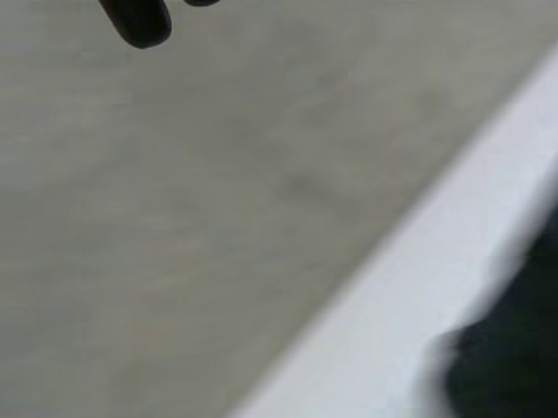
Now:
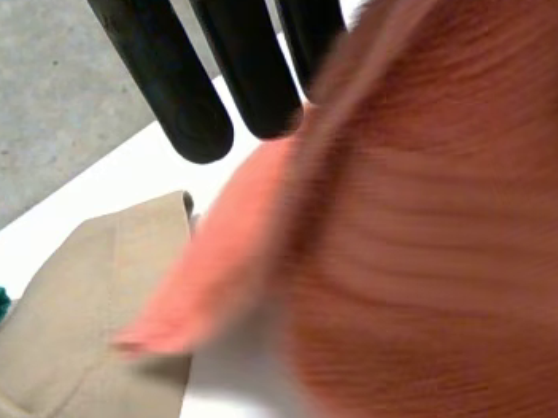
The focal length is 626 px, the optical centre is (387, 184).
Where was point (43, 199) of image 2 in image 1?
[239, 405]
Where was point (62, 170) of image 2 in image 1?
[252, 375]
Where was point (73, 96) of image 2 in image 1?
[253, 305]
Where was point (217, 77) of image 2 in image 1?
[368, 261]
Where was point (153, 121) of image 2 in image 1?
[321, 313]
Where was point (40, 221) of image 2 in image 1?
out of view
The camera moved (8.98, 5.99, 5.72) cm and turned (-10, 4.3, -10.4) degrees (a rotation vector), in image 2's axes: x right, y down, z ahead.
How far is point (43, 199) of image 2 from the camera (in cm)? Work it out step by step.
Match in image 1: (239, 405)
Lens distortion: small
With the camera's turn undone = (239, 405) rotated by (10, -4.3, 10.4) degrees = (168, 259)
Shift in x = 168 - 43 = 125 px
Pixels from centre = 168 - 387 = -219 px
Depth = (focal length * move right - pixels from centre * move ahead) / shift = (626 * 8.98 - (-219) * 5.72) / 125 = (5621.48 - (-1252.68)) / 125 = 6874.16 / 125 = 55.0 cm
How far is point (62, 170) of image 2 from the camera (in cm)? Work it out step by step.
Match in image 1: (252, 375)
Lens distortion: small
With the camera's turn undone = (252, 375) rotated by (10, -4.3, 10.4) degrees = (185, 233)
Shift in x = 185 - 62 = 123 px
Pixels from centre = 185 - 387 = -202 px
Depth = (focal length * move right - pixels from centre * move ahead) / shift = (626 * 8.98 - (-202) * 5.72) / 123 = (5621.48 - (-1155.44)) / 123 = 6776.92 / 123 = 55.1 cm
